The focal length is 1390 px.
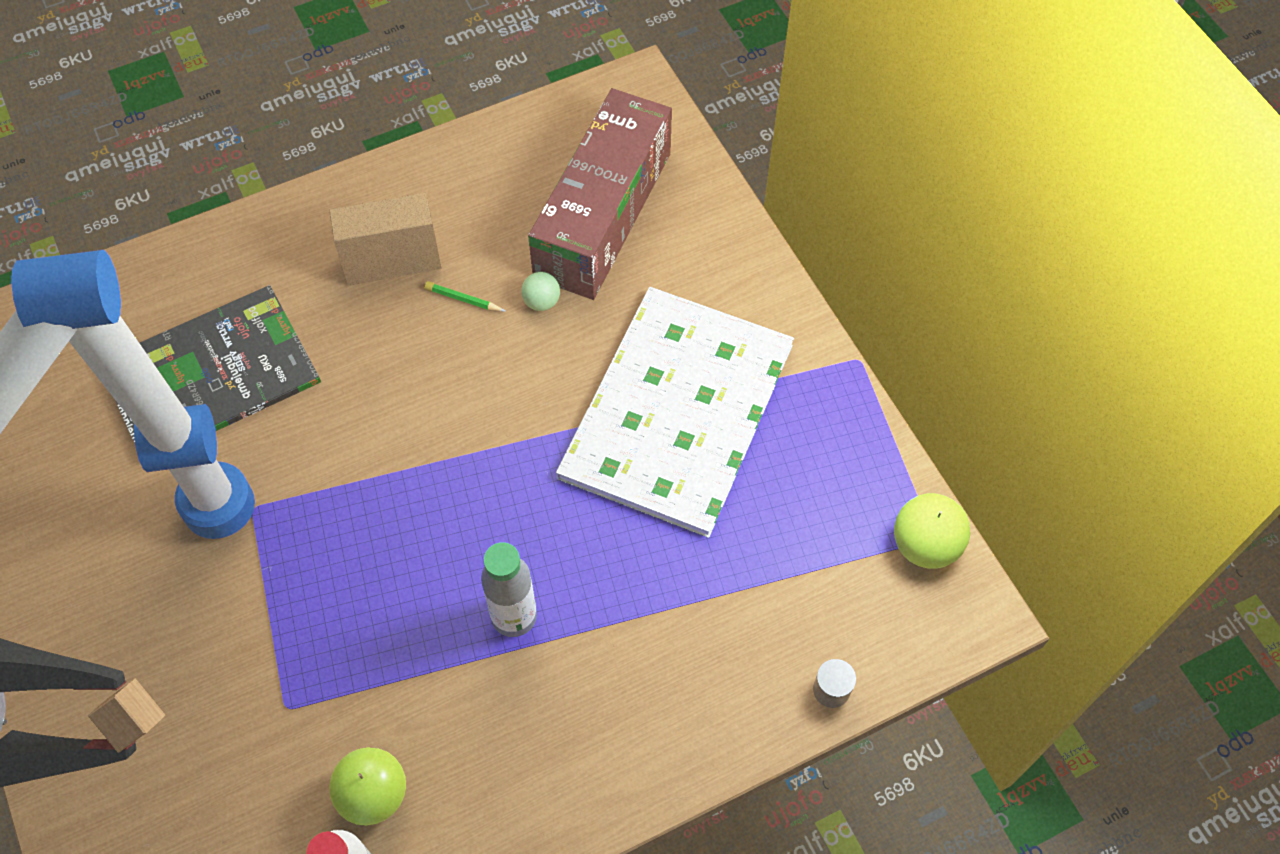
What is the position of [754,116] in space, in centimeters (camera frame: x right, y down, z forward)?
(22.5, -61.0, 273.6)

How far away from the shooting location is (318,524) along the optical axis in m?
1.33

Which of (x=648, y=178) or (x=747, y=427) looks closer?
(x=747, y=427)

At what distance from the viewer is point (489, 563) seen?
116.7 cm

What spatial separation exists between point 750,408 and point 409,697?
16.85 inches

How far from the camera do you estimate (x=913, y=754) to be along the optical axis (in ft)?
7.04

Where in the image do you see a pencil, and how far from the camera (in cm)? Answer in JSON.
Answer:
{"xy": [461, 296], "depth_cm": 144.4}

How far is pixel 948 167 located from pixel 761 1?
4.952ft

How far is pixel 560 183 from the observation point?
4.681 ft

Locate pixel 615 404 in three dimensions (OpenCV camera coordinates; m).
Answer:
(-0.024, -0.022, 1.376)

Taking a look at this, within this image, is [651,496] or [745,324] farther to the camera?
[745,324]

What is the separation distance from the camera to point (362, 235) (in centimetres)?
139.2

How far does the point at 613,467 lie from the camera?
4.406 ft

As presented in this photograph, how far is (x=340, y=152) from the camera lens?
2.69 m

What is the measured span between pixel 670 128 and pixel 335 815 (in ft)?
2.56

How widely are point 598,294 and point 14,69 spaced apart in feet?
6.19

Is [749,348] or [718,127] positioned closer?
[749,348]

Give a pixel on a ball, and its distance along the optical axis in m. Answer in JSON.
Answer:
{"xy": [540, 291], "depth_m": 1.415}

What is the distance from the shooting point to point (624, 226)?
1.46 meters
